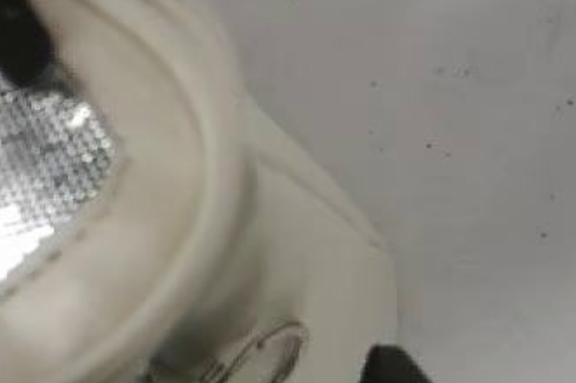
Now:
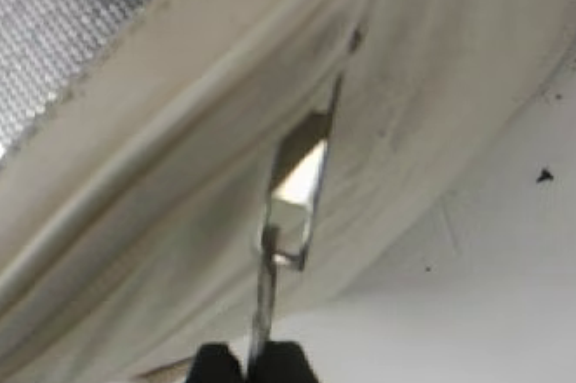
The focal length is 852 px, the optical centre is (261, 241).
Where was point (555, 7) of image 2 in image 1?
[361, 358]
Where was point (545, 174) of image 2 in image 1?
out of view
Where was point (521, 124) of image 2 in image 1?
out of view
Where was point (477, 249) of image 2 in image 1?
out of view
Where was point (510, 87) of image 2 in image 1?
out of view
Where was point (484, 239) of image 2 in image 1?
out of view
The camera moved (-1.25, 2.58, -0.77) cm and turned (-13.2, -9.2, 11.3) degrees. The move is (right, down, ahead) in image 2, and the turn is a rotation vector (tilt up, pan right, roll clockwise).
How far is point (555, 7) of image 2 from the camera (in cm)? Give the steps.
In image 1: (361, 358)
Lens distortion: small
Without the rotation = (361, 358) rotated by (13.2, 9.2, -11.3) degrees = (505, 126)
Shift in y = 126 − 7 = 119 px
Pixels from centre = 126 − 241 = -115 px
Depth = (focal length × move down − pixels from centre × move ahead) ÷ shift = (852 × 2.58 − (-115) × (-0.77)) ÷ 119 = (2198.16 − 88.55) ÷ 119 = 2109.61 ÷ 119 = 17.7 cm
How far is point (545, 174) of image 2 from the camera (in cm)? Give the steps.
In image 1: out of view, so can't triangulate
Depth ≈ 19.9 cm
